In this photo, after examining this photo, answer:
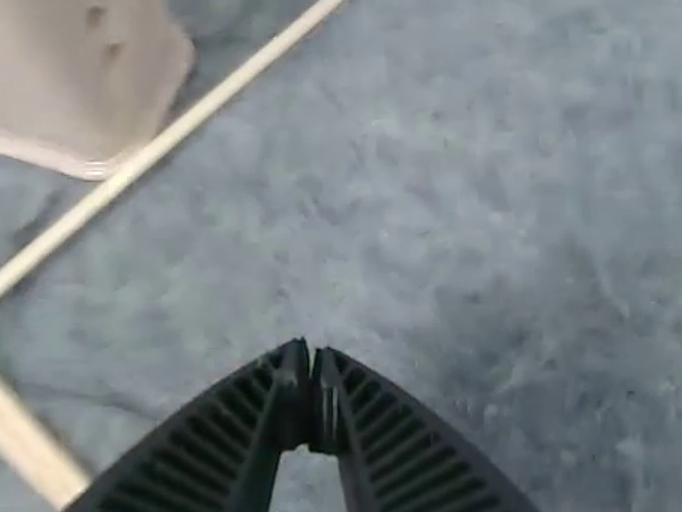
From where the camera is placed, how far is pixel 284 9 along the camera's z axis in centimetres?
28.7

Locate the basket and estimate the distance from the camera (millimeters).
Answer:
(36, 30), 187 millimeters

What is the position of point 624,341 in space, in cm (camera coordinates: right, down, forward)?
(9.7, 2.9, 22.7)

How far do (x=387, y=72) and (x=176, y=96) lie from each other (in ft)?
0.28

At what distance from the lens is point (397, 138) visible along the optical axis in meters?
0.26

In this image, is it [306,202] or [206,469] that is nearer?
[206,469]

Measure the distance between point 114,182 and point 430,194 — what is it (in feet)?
0.38

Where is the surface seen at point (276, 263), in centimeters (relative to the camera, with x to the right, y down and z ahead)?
(-2.3, 0.3, 24.0)

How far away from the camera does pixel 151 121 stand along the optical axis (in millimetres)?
254

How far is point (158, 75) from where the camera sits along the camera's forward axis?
0.811ft

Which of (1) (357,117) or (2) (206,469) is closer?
(2) (206,469)

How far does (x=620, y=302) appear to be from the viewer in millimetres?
232

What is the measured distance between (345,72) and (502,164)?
0.243ft

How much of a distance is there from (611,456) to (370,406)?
0.442ft

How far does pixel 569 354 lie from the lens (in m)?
0.23

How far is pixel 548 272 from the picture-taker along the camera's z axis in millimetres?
237

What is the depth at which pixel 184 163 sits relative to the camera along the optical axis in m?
0.26

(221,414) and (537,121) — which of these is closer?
(221,414)
